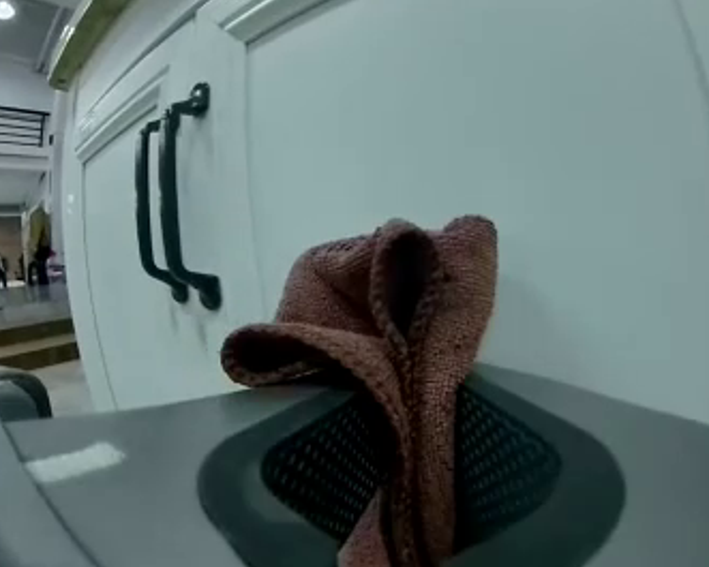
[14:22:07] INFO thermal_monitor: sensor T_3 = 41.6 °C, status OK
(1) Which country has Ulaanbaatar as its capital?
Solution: Mongolia
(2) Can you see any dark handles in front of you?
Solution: Yes, on the white doors.
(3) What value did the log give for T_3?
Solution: The log gave T_3 as 41.6 °C.
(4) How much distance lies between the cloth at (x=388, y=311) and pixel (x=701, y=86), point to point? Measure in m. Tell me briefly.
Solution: Around 0.120 meters.
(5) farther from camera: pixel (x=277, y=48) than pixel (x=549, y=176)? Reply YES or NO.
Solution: YES
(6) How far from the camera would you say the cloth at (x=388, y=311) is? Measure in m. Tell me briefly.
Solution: Close to 0.097 meters.
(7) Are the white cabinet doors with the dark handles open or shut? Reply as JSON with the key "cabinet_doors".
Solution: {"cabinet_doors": "shut"}
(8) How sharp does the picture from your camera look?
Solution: The picture looks somewhat soft and grainy, with little fine detail.
